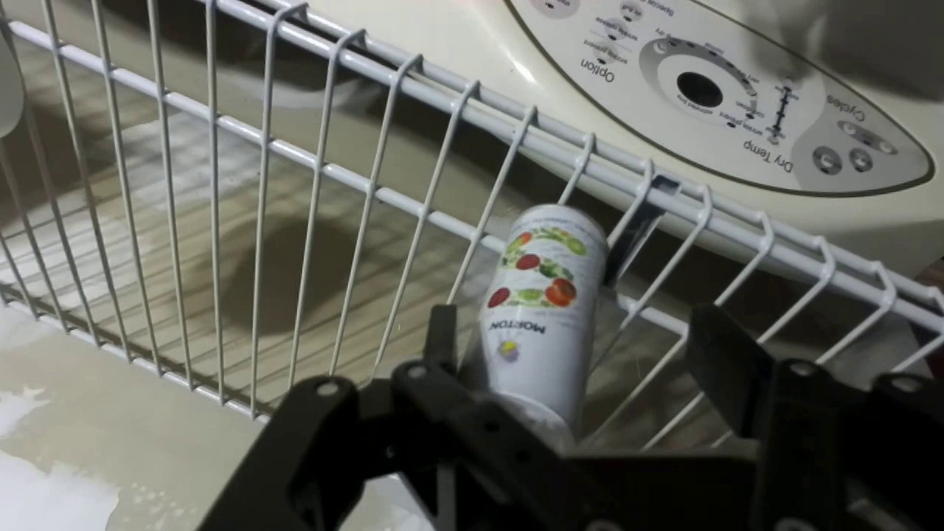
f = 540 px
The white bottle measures 3.8 centimeters across.
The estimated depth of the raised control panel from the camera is 37.3 centimeters.
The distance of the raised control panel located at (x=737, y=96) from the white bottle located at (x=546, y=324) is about 29.2 centimeters.
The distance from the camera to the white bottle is 16.8 centimeters.
